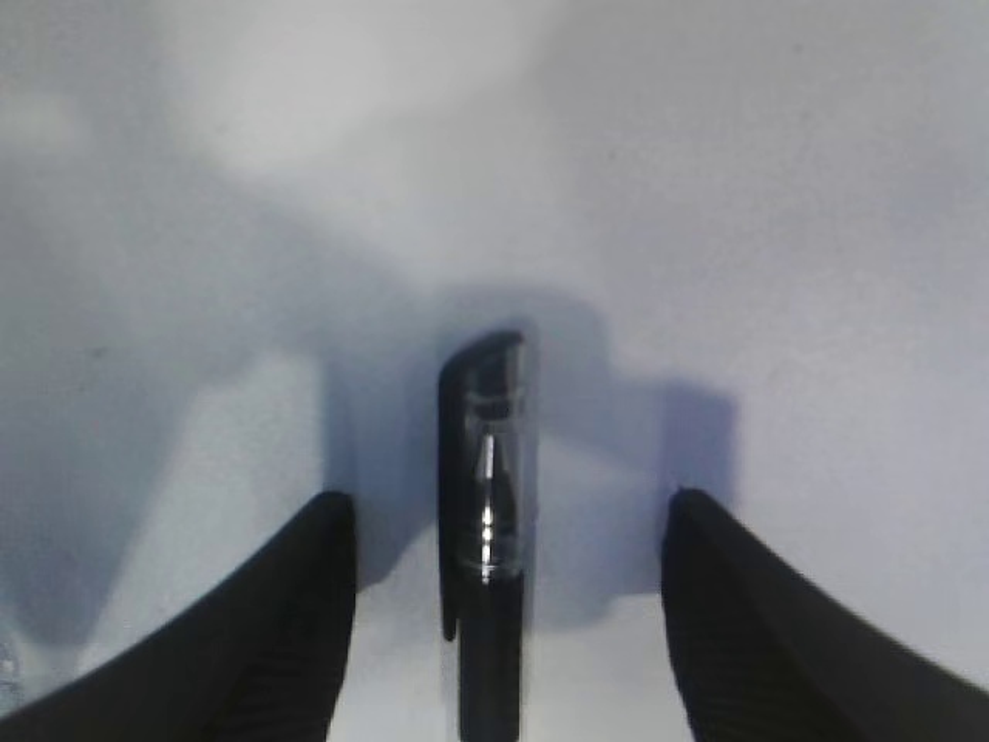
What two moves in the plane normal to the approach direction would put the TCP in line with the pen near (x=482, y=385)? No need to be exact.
Left: 4 millimetres, up: 30 millimetres.
